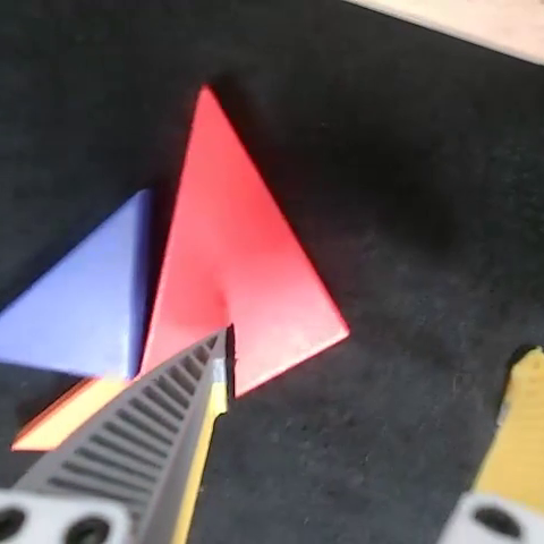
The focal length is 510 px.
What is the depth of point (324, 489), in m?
0.181
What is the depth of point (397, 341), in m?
0.154
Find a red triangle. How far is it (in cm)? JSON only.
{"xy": [236, 266], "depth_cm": 13.5}
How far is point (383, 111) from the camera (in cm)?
12.5
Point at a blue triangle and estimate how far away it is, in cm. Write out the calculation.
Position in the image: (77, 323)
Endpoints: (52, 268), (137, 365)
Size in the image = sqrt((137 - 52)**2 + (365 - 268)**2) = 129 px
Real size ~ 3.6 cm
Depth = focal length * real size / size in the image = 510 * 3.6 / 129 = 14.2 cm
